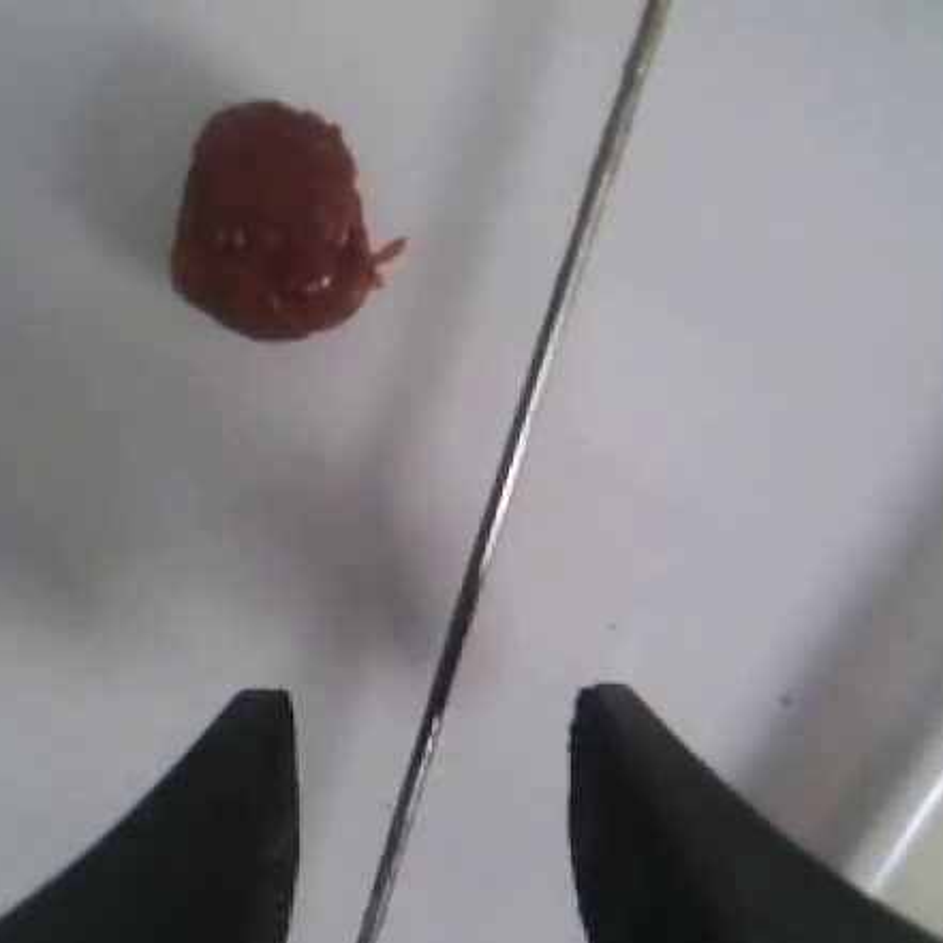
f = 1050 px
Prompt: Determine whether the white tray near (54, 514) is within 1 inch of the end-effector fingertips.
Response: No.

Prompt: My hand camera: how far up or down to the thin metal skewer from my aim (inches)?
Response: Down: 0.7 inches.

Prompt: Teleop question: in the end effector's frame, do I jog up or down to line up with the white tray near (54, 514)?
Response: Up.

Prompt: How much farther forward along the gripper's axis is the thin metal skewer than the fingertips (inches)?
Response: 0.6 inches.

